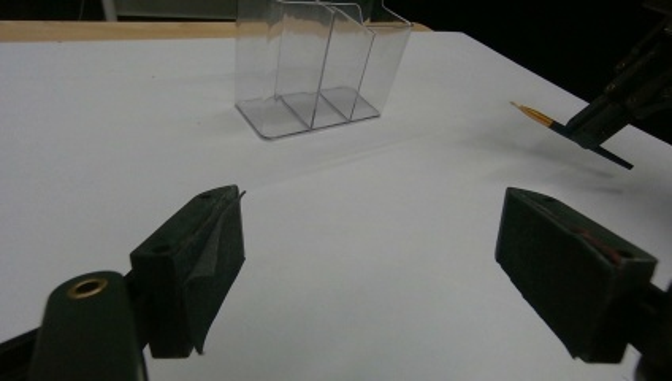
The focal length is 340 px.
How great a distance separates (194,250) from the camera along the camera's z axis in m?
0.069

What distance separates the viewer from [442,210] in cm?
25.1

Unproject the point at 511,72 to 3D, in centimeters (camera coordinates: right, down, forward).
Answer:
(27.1, -18.1, 52.4)

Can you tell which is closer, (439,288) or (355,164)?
(439,288)

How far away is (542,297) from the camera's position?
0.080 m

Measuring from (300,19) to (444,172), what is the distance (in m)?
0.163

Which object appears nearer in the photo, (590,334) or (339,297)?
(590,334)

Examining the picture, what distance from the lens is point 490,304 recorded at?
198mm

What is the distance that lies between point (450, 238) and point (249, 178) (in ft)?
0.463

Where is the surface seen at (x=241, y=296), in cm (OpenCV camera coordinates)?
(-4.6, 5.2, 16.7)

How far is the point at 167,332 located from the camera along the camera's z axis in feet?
0.219

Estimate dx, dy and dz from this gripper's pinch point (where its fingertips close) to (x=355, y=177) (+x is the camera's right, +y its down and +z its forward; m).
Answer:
(0.005, -0.016, 0.144)

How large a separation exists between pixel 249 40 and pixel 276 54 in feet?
0.106

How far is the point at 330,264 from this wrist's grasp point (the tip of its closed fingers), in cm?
8.9

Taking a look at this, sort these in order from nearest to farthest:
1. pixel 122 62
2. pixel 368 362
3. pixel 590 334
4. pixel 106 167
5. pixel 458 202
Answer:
pixel 590 334 < pixel 368 362 < pixel 106 167 < pixel 458 202 < pixel 122 62

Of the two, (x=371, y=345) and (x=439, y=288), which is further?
(x=439, y=288)

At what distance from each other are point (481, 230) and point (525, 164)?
0.420 feet

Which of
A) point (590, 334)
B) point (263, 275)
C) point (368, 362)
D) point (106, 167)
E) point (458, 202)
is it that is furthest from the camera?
point (458, 202)

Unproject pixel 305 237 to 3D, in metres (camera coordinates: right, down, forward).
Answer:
(-0.018, 0.028, 0.204)

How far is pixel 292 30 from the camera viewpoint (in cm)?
21.3

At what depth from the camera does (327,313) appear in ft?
0.562

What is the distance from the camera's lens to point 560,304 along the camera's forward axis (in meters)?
0.075

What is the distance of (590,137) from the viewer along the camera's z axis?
11.59 inches

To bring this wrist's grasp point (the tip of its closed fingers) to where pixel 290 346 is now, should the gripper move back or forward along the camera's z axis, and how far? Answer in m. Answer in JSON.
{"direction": "forward", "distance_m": 0.043}

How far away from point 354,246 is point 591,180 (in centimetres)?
27.8

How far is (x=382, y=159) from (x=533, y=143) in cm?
19.4

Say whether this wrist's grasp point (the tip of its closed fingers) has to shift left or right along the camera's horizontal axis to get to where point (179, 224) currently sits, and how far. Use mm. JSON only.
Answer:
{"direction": "left", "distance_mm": 44}
